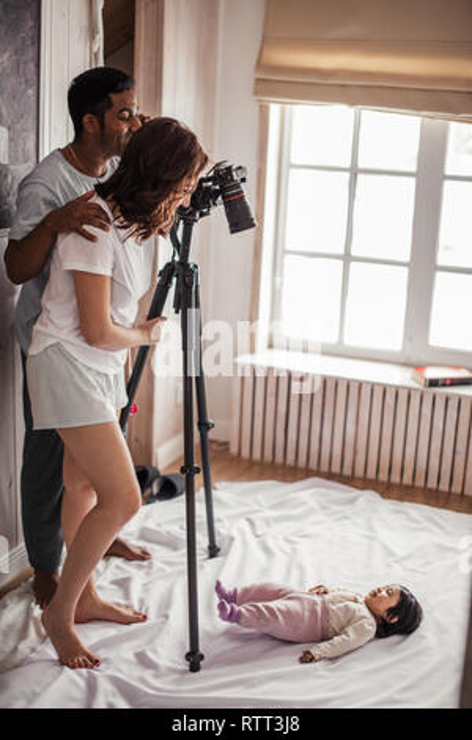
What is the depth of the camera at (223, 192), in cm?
212.1
